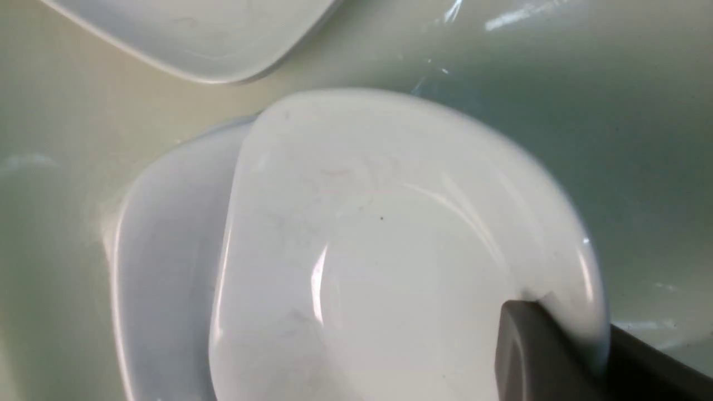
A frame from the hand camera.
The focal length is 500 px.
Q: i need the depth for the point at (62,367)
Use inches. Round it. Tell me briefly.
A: Approximately 9 in.
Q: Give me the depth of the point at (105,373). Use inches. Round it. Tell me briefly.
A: I'd say 9 in.
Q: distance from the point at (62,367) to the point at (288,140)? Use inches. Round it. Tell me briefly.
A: About 7 in.
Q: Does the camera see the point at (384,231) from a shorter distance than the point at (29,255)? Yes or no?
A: yes
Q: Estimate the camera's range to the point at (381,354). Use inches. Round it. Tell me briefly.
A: 6 in or so.
